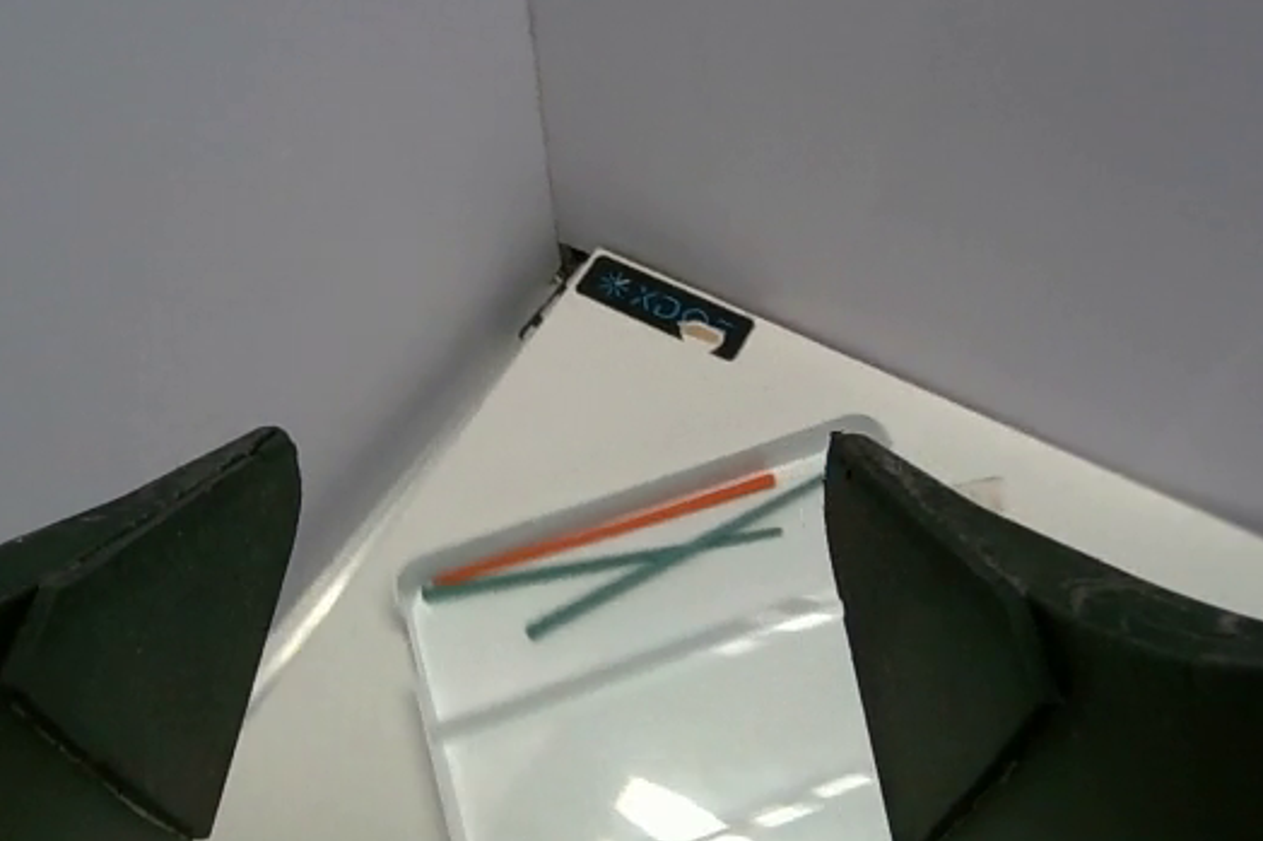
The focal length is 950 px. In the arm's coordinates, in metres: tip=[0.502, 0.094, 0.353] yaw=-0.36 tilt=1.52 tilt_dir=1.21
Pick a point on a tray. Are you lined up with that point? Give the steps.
Tray: at (666, 755)
Where the gripper would land if it went straight down: (576, 827)
Error right in the picture ≈ 0.041 m
Error up in the picture ≈ 0.030 m
Picture right, in the arm's axes = (cos(yaw), sin(yaw)) = (cos(-0.36), sin(-0.36)) = (0.936, -0.352)
Picture up, in the arm's axes = (-sin(yaw), cos(yaw)) = (0.352, 0.936)
Move = error right × picture right + error up × picture up = 0.041 × (0.936, -0.352) + 0.030 × (0.352, 0.936) = (0.049, 0.014) m
New position = tip + move = (0.502, 0.094) + (0.049, 0.014) = (0.551, 0.108) m
Length of the move = √(0.049² + 0.014²) = 0.051 m
Lined up (within 0.02 m)? 0.051 ≥ 0.02, so no
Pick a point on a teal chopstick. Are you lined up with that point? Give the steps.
Teal chopstick: at (557, 618)
Where the gripper would land if it went straight down: (576, 827)
Error right in the picture ≈ -0.011 m
Error up in the picture ≈ 0.095 m
Picture right, in the arm's axes = (cos(yaw), sin(yaw)) = (cos(-0.36), sin(-0.36)) = (0.936, -0.352)
Picture up, in the arm's axes = (-sin(yaw), cos(yaw)) = (0.352, 0.936)
Move = error right × picture right + error up × picture up = -0.011 × (0.936, -0.352) + 0.095 × (0.352, 0.936) = (0.023, 0.093) m
New position = tip + move = (0.502, 0.094) + (0.023, 0.093) = (0.525, 0.187) m
Length of the move = √(0.023² + 0.093²) = 0.096 m
Lined up (within 0.02 m)? 0.096 ≥ 0.02, so no
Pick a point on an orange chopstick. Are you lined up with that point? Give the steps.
Orange chopstick: at (762, 480)
Where the gripper would land if it went straight down: (576, 827)
Error right in the picture ≈ 0.097 m
Error up in the picture ≈ 0.168 m
Picture right, in the arm's axes = (cos(yaw), sin(yaw)) = (cos(-0.36), sin(-0.36)) = (0.936, -0.352)
Picture up, in the arm's axes = (-sin(yaw), cos(yaw)) = (0.352, 0.936)
Move = error right × picture right + error up × picture up = 0.097 × (0.936, -0.352) + 0.168 × (0.352, 0.936) = (0.150, 0.123) m
New position = tip + move = (0.502, 0.094) + (0.150, 0.123) = (0.652, 0.217) m
Length of the move = √(0.150² + 0.123²) = 0.194 m
Lined up (within 0.02 m)? 0.194 ≥ 0.02, so no
